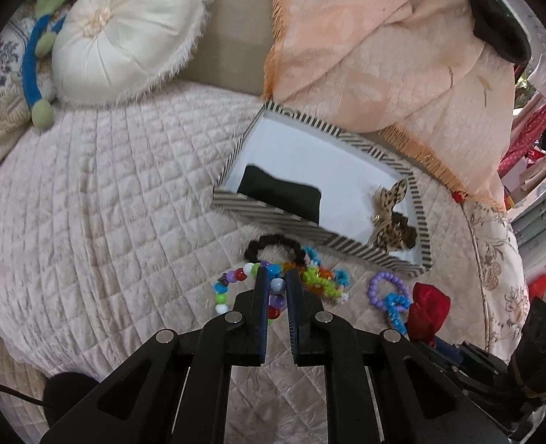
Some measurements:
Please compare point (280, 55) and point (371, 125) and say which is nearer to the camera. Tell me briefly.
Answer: Point (280, 55), by the look of it.
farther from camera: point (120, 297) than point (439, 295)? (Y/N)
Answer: Y
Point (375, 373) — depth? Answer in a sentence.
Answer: That's 2.4 in.
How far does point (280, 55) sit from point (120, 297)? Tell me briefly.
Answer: Best guess: 17.7 in.
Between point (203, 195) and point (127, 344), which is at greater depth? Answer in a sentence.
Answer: That's point (203, 195).
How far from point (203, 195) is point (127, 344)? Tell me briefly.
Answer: Straight line: 7.8 in.
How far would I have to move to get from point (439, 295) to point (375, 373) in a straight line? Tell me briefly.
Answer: Looks like 5.4 in.
